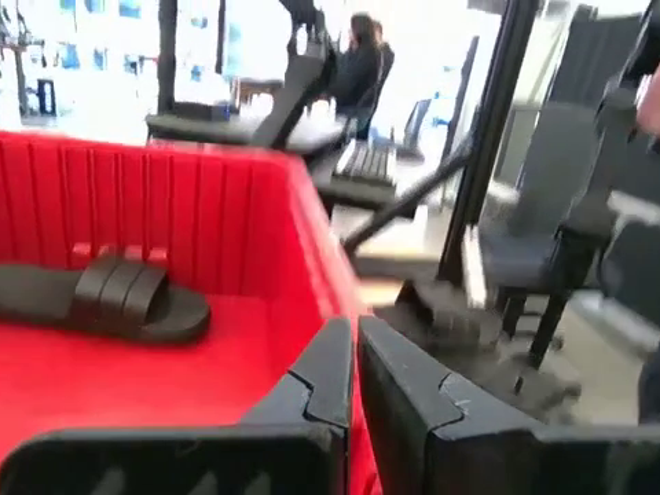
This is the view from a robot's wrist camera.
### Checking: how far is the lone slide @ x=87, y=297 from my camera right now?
Looks like 478 millimeters.

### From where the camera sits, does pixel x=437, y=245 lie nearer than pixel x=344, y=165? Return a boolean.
True

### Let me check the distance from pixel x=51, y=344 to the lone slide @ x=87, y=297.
My estimate is 61 millimeters.

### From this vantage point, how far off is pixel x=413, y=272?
Its depth is about 777 millimeters.

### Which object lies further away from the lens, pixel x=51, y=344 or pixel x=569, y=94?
I'd go with pixel x=569, y=94.

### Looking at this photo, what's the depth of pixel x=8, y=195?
Roughly 519 millimeters.

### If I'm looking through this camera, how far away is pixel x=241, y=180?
It's about 558 millimeters away.

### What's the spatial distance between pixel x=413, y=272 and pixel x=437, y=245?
~138 millimeters

